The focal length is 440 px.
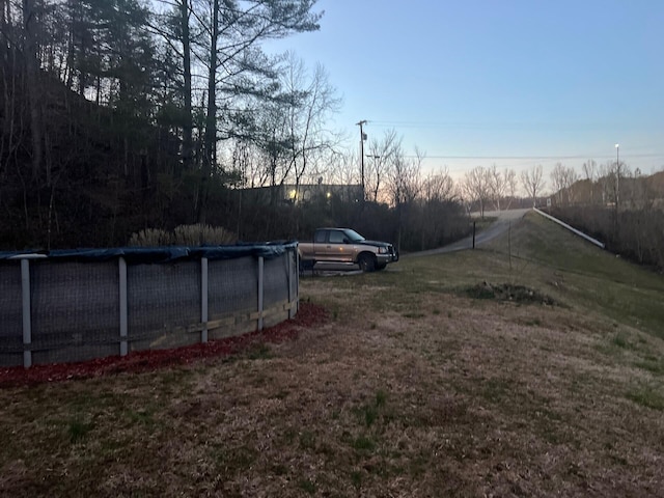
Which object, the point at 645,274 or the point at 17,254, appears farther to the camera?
the point at 645,274

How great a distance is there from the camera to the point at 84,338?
5102 mm

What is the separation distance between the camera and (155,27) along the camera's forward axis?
1859cm

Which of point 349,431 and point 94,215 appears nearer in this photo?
point 349,431

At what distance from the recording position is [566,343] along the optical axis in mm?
7496

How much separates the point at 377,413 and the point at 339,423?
414 mm

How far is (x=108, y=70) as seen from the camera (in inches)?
703

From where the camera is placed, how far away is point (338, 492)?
9.20 ft

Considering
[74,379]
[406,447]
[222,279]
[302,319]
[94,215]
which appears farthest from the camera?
[94,215]

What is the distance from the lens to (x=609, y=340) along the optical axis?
8453 mm

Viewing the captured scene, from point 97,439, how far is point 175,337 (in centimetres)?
243

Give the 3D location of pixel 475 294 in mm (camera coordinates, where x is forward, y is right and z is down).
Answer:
(12297, 4024, 1264)

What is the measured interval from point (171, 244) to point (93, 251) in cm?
576

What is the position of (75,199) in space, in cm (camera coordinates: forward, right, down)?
(1862, -1089, -209)

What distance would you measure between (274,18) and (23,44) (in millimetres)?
9989

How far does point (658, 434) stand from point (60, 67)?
2407 centimetres

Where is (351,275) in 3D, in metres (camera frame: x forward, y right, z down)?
(15.59, 0.68, 0.94)

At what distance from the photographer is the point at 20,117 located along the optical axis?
17.1 metres

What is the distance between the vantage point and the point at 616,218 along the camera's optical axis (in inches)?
1630

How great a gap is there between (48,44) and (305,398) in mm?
20666

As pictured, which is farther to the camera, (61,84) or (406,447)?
(61,84)

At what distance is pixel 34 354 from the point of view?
488 centimetres

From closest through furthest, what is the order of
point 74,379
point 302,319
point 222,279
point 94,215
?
point 74,379 → point 222,279 → point 302,319 → point 94,215
